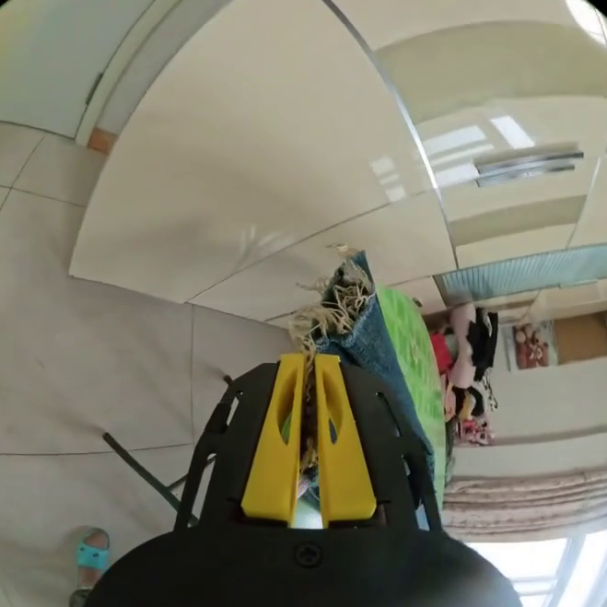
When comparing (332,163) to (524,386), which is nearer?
(332,163)

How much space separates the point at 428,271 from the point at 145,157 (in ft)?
2.776

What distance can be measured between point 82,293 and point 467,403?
237.4cm

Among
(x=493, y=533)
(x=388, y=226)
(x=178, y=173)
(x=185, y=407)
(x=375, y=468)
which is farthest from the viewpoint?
(x=493, y=533)

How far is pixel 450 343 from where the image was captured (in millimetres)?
1262

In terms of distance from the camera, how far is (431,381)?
0.713m

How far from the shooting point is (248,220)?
0.540 m

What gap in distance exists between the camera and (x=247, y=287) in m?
0.917

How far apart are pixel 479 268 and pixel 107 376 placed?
135.6 cm

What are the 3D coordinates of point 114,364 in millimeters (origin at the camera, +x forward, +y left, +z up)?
(741, 662, -182)

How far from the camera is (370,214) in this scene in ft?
1.784

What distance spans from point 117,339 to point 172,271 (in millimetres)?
341

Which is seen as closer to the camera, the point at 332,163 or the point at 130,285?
the point at 332,163

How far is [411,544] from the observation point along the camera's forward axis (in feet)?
0.120

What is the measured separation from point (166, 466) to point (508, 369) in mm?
2692

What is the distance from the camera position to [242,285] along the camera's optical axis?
887mm

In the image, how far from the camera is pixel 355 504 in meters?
0.052

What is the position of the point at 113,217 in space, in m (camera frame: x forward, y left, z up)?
(0.456, 0.396, 0.203)

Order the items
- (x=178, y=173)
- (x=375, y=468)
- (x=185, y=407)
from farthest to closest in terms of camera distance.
(x=185, y=407) > (x=178, y=173) > (x=375, y=468)

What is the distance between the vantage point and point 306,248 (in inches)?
26.31

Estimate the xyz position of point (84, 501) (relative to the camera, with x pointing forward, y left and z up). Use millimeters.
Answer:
(477, 731, -597)

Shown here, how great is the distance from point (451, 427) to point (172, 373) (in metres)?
2.044

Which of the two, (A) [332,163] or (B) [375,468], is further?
(A) [332,163]
